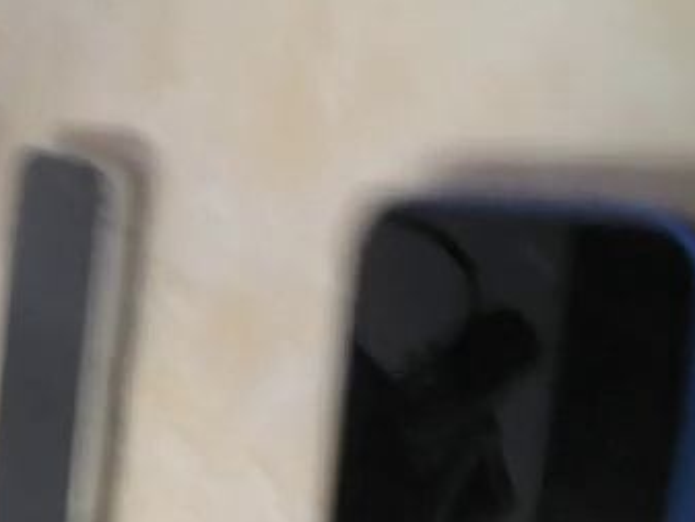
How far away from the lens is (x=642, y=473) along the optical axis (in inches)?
4.92

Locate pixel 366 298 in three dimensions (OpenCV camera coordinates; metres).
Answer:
(0.003, 0.006, 0.169)

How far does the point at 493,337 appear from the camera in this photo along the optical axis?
0.480 feet

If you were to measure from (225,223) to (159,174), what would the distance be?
0.033 metres

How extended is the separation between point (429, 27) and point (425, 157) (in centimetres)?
2.2

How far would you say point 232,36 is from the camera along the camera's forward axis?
22.6cm

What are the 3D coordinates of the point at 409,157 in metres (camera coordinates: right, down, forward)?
(0.010, -0.017, 0.178)

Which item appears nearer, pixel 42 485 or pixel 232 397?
pixel 232 397

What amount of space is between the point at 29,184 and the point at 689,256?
20.8cm

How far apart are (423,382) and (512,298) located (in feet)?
0.071

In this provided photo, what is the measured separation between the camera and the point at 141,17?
261 mm

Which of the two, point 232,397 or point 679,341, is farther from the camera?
point 232,397

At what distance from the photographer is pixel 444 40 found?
17.3cm

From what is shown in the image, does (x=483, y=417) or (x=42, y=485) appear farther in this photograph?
(x=42, y=485)

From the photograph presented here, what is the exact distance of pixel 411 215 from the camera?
16.2 centimetres

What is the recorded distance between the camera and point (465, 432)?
0.491 ft

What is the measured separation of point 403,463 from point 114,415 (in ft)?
0.373

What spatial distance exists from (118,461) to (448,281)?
0.130 metres

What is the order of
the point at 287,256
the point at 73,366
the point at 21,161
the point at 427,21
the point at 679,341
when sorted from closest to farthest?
1. the point at 679,341
2. the point at 427,21
3. the point at 287,256
4. the point at 73,366
5. the point at 21,161

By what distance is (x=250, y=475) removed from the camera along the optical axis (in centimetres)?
20.8

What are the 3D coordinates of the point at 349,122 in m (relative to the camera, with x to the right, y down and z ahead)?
(0.000, -0.025, 0.192)

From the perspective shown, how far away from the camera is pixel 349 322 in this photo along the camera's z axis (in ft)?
0.563

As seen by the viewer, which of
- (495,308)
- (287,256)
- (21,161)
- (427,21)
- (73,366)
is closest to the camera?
(495,308)
